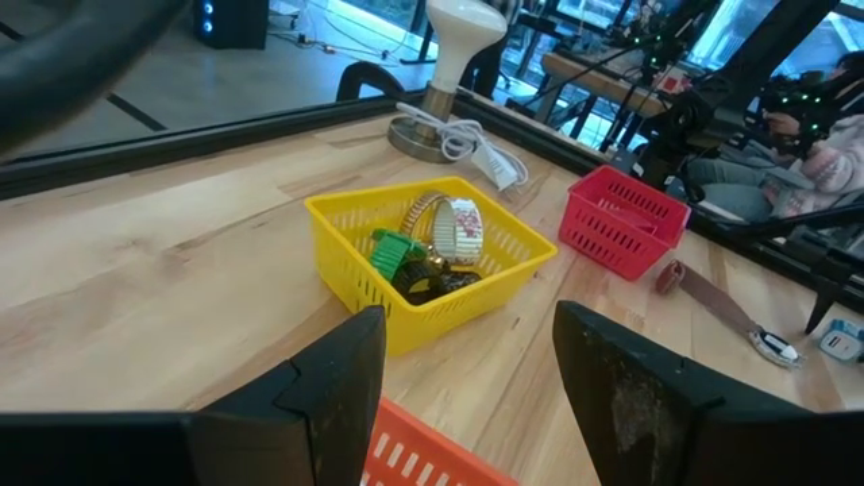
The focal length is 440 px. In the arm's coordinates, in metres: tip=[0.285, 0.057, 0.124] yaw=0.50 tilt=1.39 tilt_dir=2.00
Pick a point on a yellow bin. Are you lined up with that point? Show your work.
Yellow bin: pixel (348, 213)
Where the gripper would land if lowered vertically: below the image
Error right in the image: about -0.046 m
Error up in the image: about 0.191 m
Image right, in the arm's axes = (cos(yaw), sin(yaw)) = (cos(0.50), sin(0.50)) = (0.878, 0.479)
Image up, in the arm's axes = (-sin(yaw), cos(yaw)) = (-0.479, 0.878)
Move = error right * image right + error up * image up = -0.046 * (0.878, 0.479) + 0.191 * (-0.479, 0.878) = (-0.132, 0.146) m
New position = tip + move = (0.285, 0.057) + (-0.132, 0.146) = (0.153, 0.203) m
Length of the move = sqrt((-0.132)^2 + 0.146^2) = 0.197 m
Lined up (within 0.02 m)? 0.197 >= 0.02, so no
